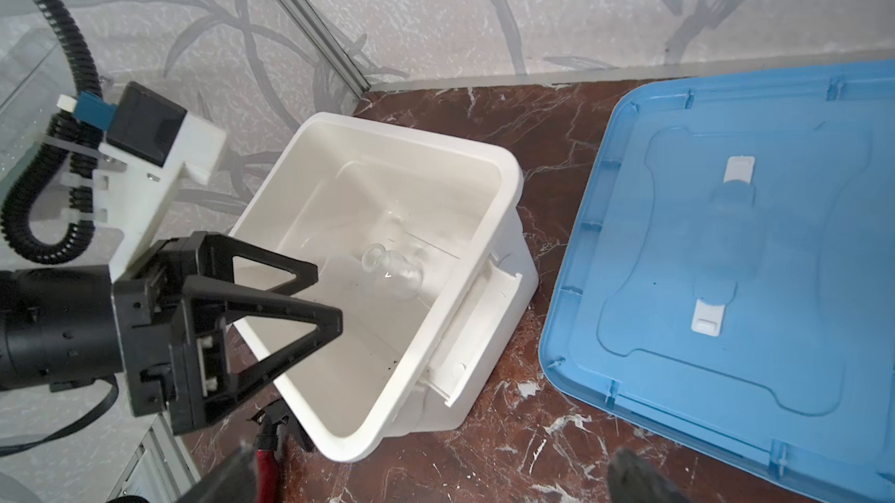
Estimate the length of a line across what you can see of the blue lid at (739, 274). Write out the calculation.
True span: about 33.8 cm
Opposite edges: (739, 75), (739, 466)
Span in pixels = 466 - 75 = 391 px
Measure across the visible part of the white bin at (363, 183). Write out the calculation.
True span: about 31.3 cm
Opposite edges: (351, 118), (442, 429)
Span in pixels = sqrt((442 - 351)^2 + (429 - 118)^2) = 324 px
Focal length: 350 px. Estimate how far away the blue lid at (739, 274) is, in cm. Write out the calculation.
Depth = focal length * true span / span in pixels = 350 * 33.8 / 391 = 30.3 cm
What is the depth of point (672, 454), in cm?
27.7
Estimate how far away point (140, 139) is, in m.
0.169
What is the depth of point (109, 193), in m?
0.172
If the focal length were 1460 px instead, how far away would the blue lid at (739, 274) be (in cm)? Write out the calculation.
Depth = focal length * true span / span in pixels = 1460 * 33.8 / 391 = 126.2 cm
